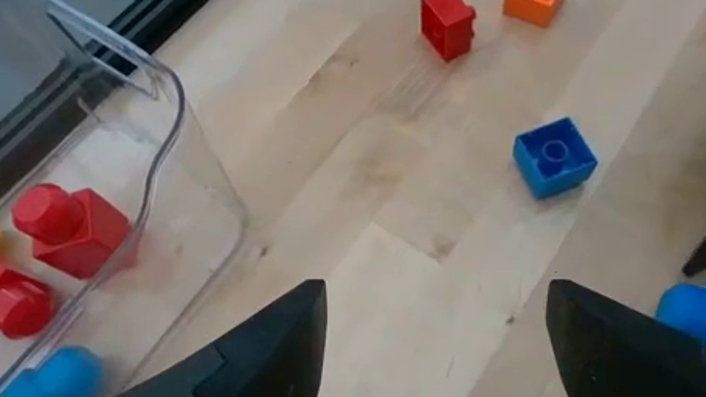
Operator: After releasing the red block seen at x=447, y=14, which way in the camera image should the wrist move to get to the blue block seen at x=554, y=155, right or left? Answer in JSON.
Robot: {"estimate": "right"}
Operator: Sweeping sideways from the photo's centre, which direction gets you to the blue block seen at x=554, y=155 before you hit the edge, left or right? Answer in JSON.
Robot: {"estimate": "right"}
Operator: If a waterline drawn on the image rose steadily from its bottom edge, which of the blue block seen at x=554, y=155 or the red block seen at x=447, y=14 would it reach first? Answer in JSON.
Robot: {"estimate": "the blue block"}
